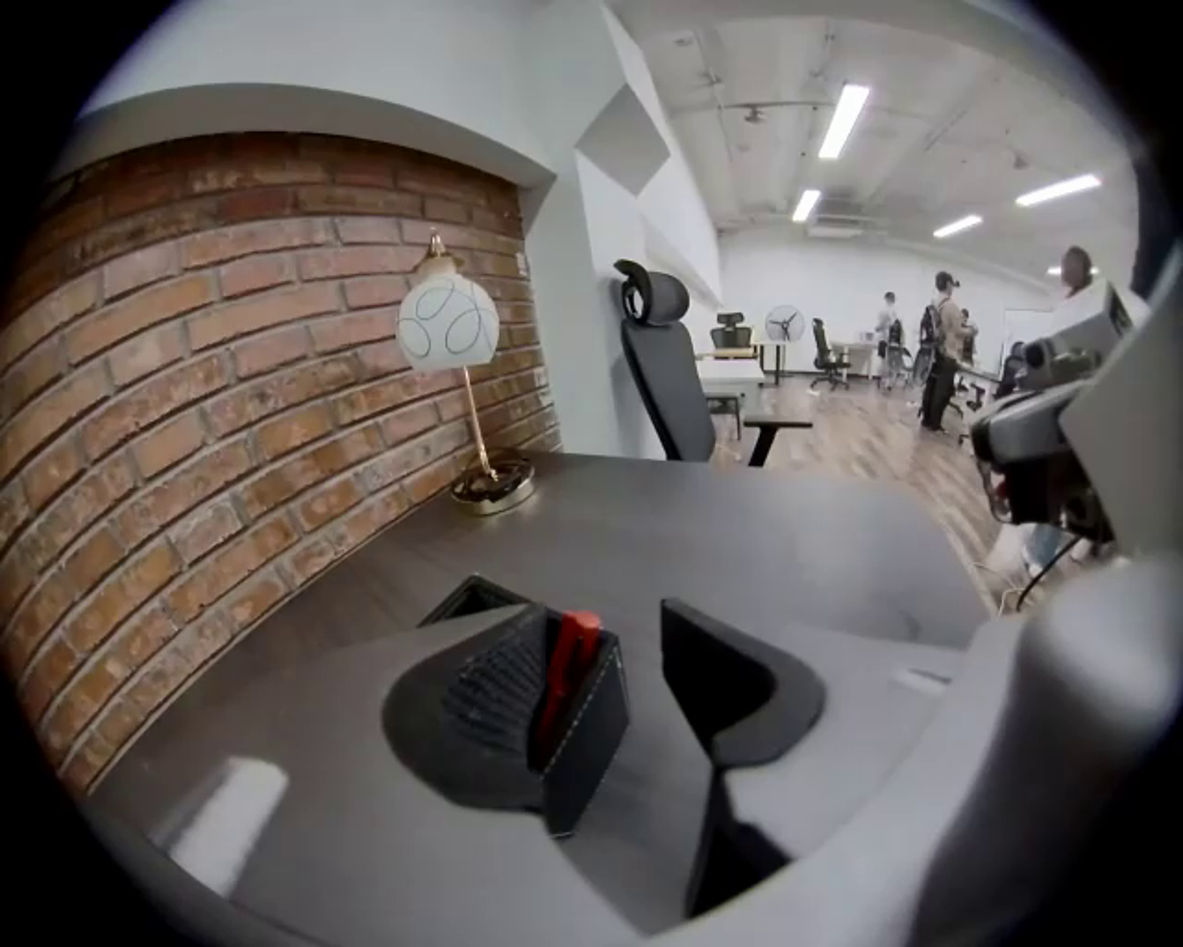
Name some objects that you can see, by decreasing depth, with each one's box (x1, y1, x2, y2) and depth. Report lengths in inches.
1. white fan: [765, 305, 806, 342], 157.9 in
2. black office chair: [810, 318, 850, 390], 141.8 in
3. black office chair: [710, 313, 752, 350], 126.2 in
4. white desk: [697, 359, 765, 427], 47.6 in
5. black office chair: [616, 261, 813, 466], 24.5 in
6. white table lamp: [396, 233, 534, 514], 10.5 in

